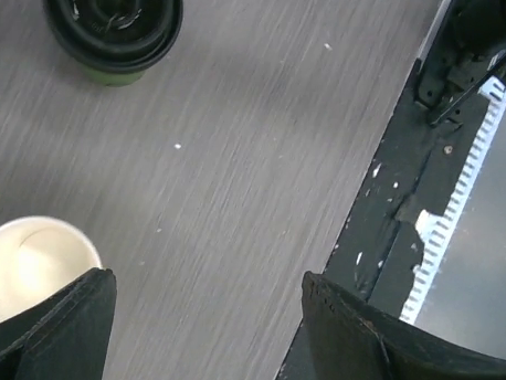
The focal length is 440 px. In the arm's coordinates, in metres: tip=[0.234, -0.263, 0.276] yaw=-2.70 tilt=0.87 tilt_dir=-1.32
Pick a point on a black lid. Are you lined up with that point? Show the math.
Black lid: at (118, 22)
Going straight down, the gripper lands at: (145, 235)
Gap right in the picture ≈ -0.027 m
Gap up in the picture ≈ 0.141 m
Picture right, in the arm's axes = (cos(yaw), sin(yaw)) = (cos(-2.70), sin(-2.70)) = (-0.904, -0.427)
Picture up, in the arm's axes = (-sin(yaw), cos(yaw)) = (0.427, -0.904)
Move = gap right × picture right + gap up × picture up = -0.027 × (-0.904, -0.427) + 0.141 × (0.427, -0.904) = (0.085, -0.116) m
Target = tip + move = (0.234, -0.263) + (0.085, -0.116) = (0.319, -0.379) m
Length of the move = √(0.085² + (-0.116)²) = 0.144 m
Lined up (within 0.02 m)? 0.144 ≥ 0.02, so no
